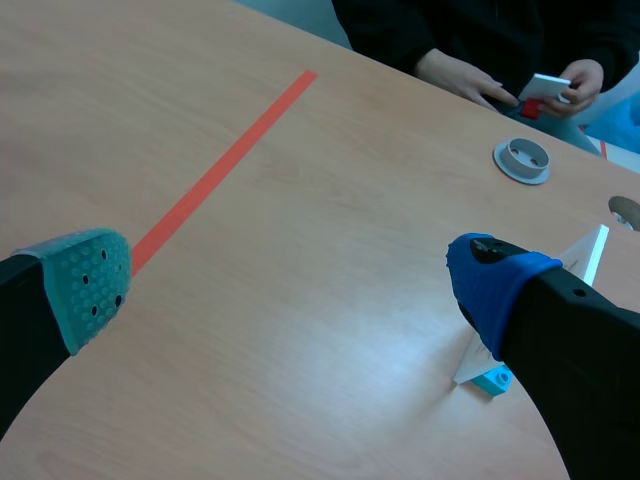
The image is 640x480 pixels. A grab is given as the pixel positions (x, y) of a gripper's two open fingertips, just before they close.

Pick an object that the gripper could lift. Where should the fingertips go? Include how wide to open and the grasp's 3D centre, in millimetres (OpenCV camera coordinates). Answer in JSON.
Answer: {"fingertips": [[491, 142], [548, 178]], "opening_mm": 90, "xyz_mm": [268, -108, 538]}

